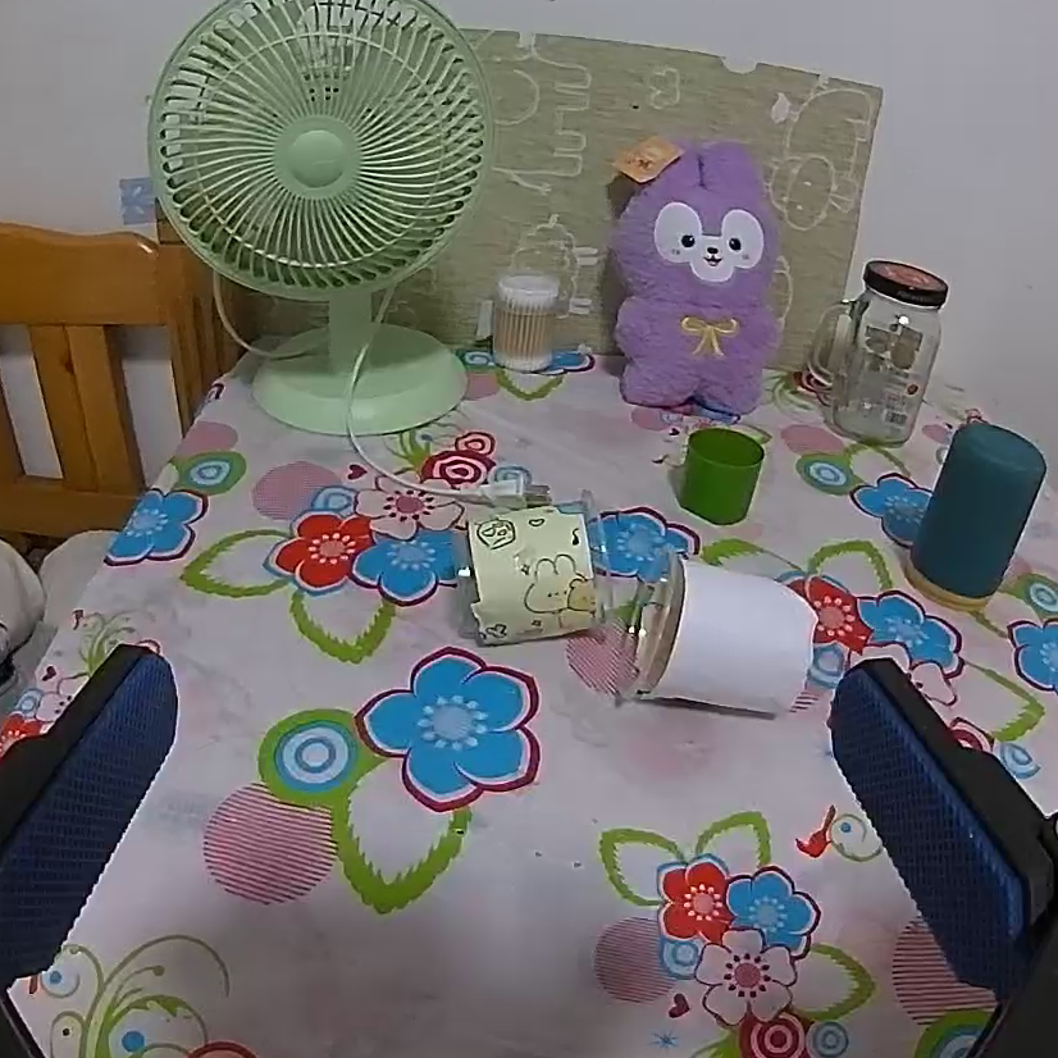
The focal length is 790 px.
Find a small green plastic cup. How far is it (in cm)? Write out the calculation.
Pixel: (725, 474)
Endpoints: (677, 466), (759, 483)
Size in pixels = √((759 − 677)² + (483 − 466)²) = 84 px
Physical size ≈ 5.4 cm
Depth = focal length × physical size / size in pixels = 790 × 5.4 / 84 = 50.8 cm
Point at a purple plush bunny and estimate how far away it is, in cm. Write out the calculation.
Pixel: (696, 282)
Endpoints: (612, 279), (774, 279)
Size in pixels = 774 − 612 = 162 px
Physical size ≈ 13.4 cm
Depth = focal length × physical size / size in pixels = 790 × 13.4 / 162 = 65.3 cm
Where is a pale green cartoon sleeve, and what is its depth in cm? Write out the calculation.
Pixel: (533, 573)
Endpoints: (527, 511), (535, 636)
Size in pixels = √((535 − 527)² + (636 − 511)²) = 125 px
Physical size ≈ 6.2 cm
Depth = focal length × physical size / size in pixels = 790 × 6.2 / 125 = 39.2 cm
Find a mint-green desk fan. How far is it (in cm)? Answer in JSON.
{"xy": [324, 173], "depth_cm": 43.7}
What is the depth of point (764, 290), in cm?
61.1
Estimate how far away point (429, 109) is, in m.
0.438
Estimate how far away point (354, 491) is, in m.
0.510
